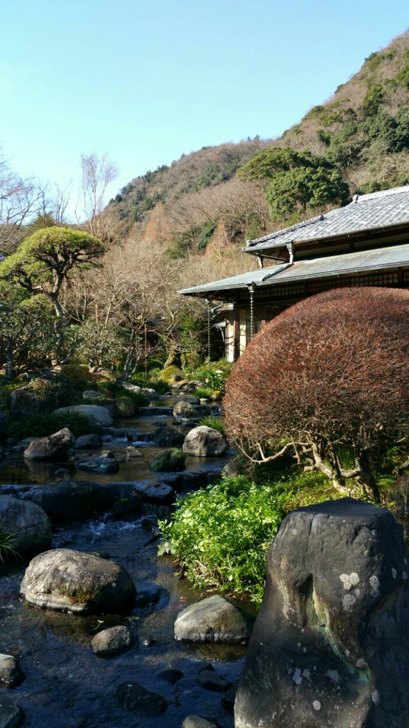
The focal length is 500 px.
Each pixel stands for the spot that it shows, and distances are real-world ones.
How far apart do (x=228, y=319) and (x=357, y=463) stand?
59.3 feet

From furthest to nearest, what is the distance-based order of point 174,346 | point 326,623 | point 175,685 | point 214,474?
point 174,346
point 214,474
point 175,685
point 326,623

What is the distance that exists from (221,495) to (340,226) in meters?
12.7

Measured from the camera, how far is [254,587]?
16.2 ft

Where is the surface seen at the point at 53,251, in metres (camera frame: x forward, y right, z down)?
(18.44, -5.56, -4.11)

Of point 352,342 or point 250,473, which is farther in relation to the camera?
point 250,473

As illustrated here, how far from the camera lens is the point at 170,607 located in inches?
193

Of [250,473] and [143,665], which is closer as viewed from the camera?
[143,665]

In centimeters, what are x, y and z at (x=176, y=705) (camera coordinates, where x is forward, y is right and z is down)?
(352, -20, 239)

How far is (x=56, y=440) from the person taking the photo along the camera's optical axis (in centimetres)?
1079

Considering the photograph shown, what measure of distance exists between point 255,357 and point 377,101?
158ft

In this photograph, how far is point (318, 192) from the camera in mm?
36308

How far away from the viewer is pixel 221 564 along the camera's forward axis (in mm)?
5169

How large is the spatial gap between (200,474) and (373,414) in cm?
468

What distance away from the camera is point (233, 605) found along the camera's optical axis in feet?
14.7

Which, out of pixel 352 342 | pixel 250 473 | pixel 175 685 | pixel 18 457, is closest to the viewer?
pixel 175 685

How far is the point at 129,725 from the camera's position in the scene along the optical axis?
3.33 metres

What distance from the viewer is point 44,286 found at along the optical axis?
21.3m

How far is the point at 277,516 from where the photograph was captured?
5.41m

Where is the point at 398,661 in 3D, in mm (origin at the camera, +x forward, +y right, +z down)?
(2796, 1084, 1655)

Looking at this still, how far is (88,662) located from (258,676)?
1.70 metres

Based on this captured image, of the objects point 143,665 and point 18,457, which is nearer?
point 143,665

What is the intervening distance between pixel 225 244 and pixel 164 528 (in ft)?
119
